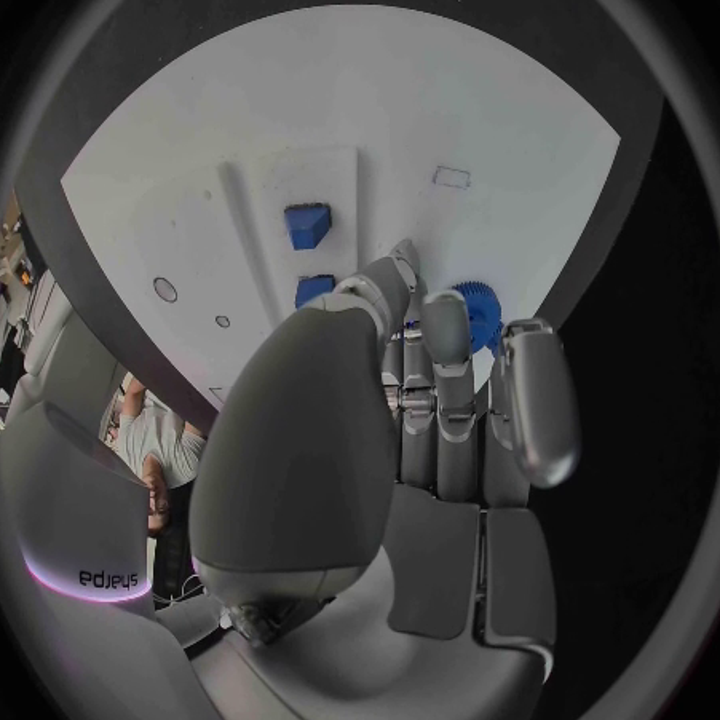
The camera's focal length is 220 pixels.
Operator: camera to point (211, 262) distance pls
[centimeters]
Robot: 11 cm
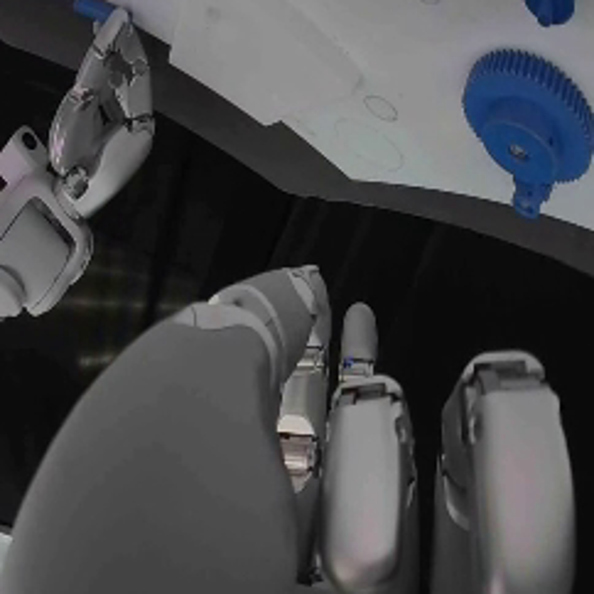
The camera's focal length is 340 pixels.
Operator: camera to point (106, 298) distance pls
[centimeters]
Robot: 96 cm
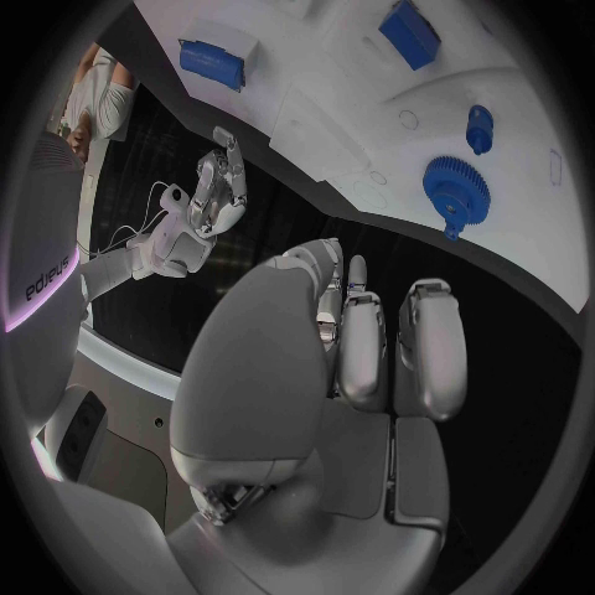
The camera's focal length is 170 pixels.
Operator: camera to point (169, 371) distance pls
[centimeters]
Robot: 120 cm
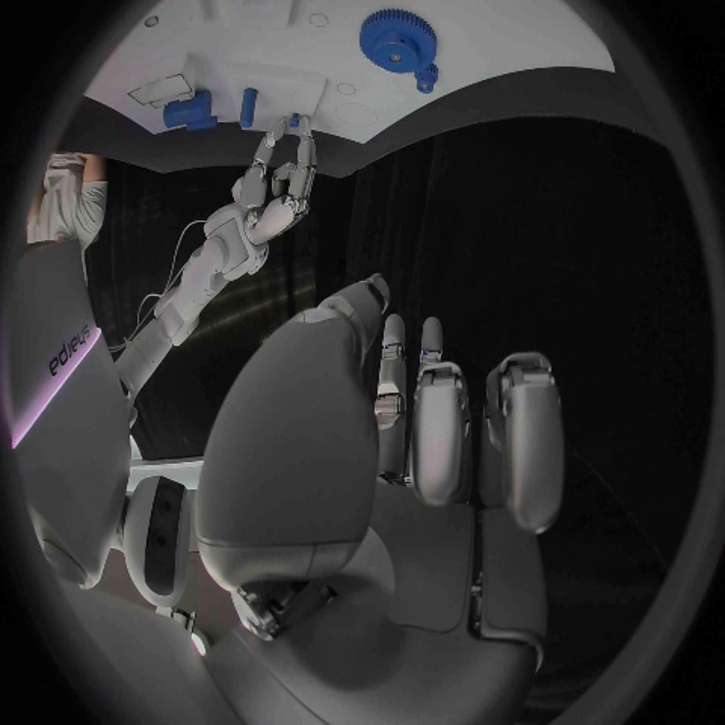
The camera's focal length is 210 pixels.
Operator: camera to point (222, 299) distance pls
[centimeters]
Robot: 91 cm
